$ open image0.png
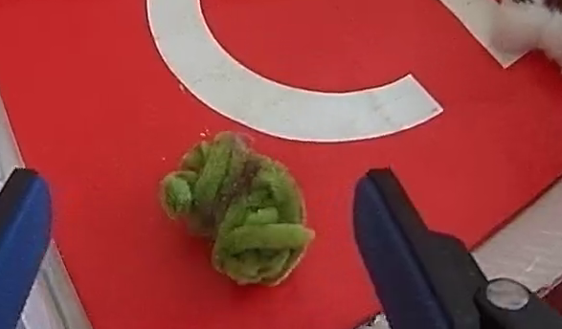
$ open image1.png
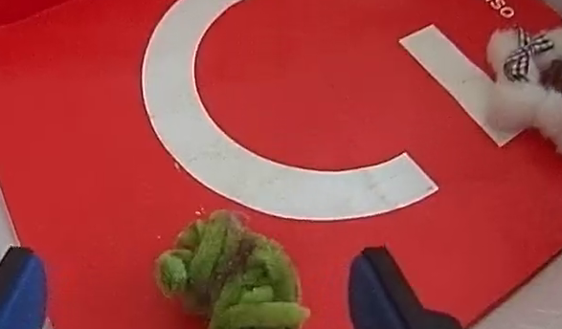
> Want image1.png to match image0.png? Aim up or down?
Down.
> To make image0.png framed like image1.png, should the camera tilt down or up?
Up.
